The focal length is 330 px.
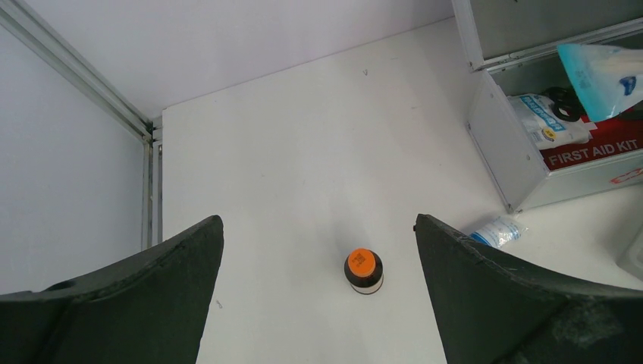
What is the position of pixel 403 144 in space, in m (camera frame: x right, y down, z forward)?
(0.124, -0.063, 0.511)

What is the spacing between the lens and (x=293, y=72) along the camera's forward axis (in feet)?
2.042

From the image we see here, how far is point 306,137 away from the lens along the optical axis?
549mm

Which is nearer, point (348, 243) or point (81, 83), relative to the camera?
point (348, 243)

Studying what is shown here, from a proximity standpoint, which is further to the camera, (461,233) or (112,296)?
(461,233)

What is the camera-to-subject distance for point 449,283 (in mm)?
111

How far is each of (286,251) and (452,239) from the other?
0.378 meters

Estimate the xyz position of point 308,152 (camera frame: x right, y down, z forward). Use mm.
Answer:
(-26, -52, 536)

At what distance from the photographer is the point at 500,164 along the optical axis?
16.81 inches

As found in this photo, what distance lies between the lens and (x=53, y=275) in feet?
1.255

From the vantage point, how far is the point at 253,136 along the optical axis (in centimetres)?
57.1

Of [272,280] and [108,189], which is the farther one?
[108,189]

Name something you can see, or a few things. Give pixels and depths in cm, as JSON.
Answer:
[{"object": "orange cap", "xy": [362, 271], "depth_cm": 34.3}]

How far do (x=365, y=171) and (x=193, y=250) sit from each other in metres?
0.406

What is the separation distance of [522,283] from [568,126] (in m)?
0.449

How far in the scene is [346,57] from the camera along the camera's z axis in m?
0.617

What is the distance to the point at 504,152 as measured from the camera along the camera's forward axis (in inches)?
16.11

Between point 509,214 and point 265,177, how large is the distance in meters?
0.358
